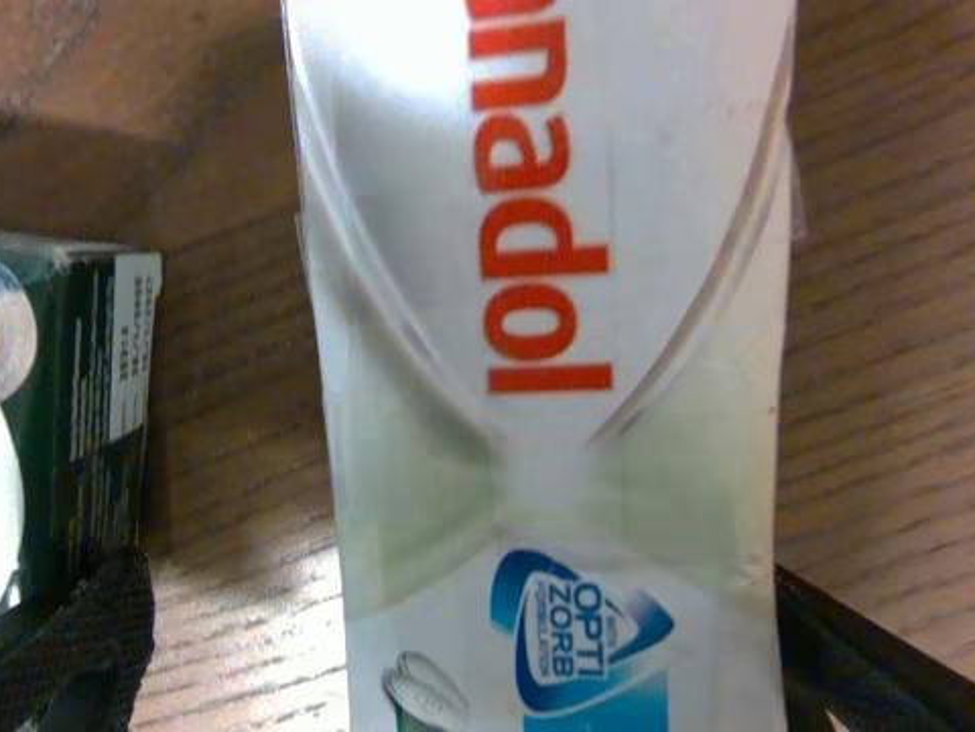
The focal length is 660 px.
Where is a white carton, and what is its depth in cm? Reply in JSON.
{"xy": [545, 149], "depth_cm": 5.9}
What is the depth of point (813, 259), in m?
0.087
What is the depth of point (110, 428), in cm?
8.8
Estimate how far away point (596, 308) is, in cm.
6.1
